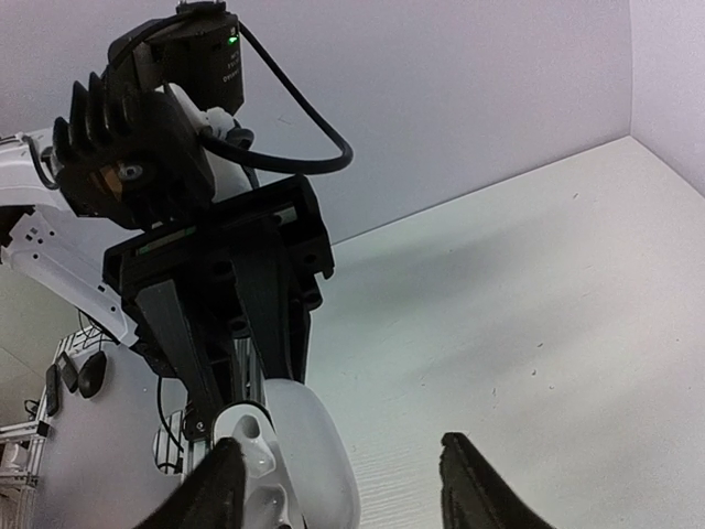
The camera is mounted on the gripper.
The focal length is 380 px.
Input: Give the depth of the point at x=99, y=333 relative to the camera. (in millimetres) Answer in a sentence.
Output: From where the picture was taken, the point at x=99, y=333 is about 706 millimetres away.
Input: Give the depth of the point at x=506, y=218 relative to the camera. (in millimetres) Answer in a sentence.
Output: From where the picture was taken, the point at x=506, y=218 is about 520 millimetres away.
Input: Give the depth of the point at x=74, y=515 relative to the camera. (in millimetres) Answer in a sentence.
Output: From where the picture was taken, the point at x=74, y=515 is about 419 millimetres away.
Input: Give the depth of the point at x=641, y=443 relative to the camera. (in millimetres) Answer in a sentence.
Output: From where the picture was taken, the point at x=641, y=443 is about 260 millimetres away.
